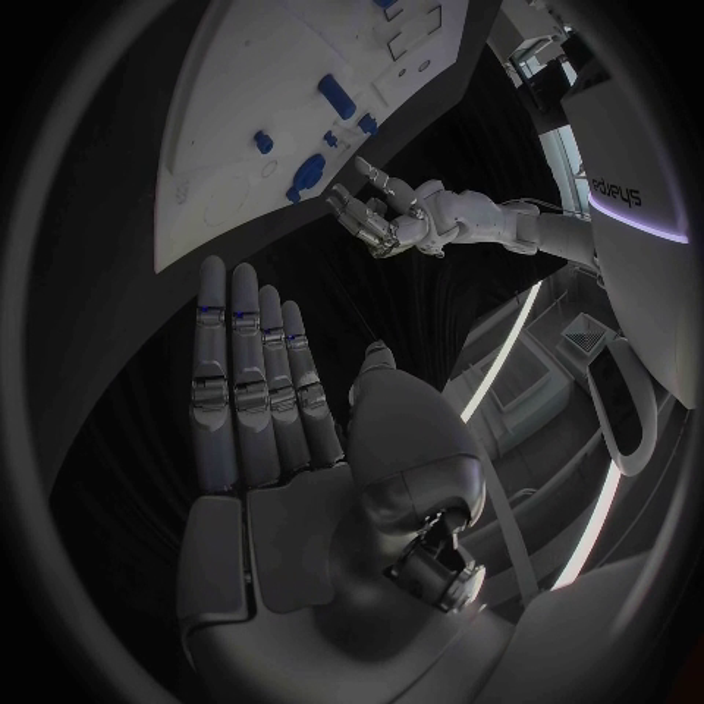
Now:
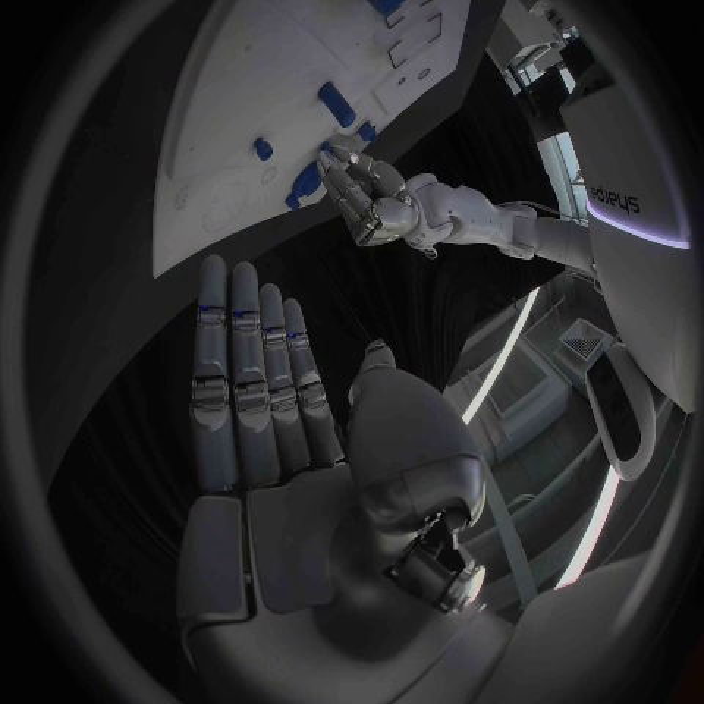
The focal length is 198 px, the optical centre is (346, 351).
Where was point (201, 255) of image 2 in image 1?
[201, 254]
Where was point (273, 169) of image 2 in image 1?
[274, 162]
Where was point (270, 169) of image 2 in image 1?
[271, 162]
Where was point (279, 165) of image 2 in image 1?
[280, 158]
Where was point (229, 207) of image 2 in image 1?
[230, 201]
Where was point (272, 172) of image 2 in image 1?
[272, 165]
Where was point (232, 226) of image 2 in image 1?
[233, 220]
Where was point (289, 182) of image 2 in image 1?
[290, 175]
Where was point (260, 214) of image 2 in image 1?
[261, 208]
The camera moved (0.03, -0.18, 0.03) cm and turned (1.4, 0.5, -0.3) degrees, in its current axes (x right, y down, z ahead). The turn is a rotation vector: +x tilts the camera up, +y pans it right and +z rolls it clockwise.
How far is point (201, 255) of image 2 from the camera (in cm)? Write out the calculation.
In image 1: (201, 254)
Lens distortion: too large to triangulate
Depth ≈ 21.0 cm
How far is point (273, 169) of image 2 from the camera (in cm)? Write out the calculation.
In image 1: (274, 162)
Lens distortion: too large to triangulate
Depth ≈ 18.5 cm
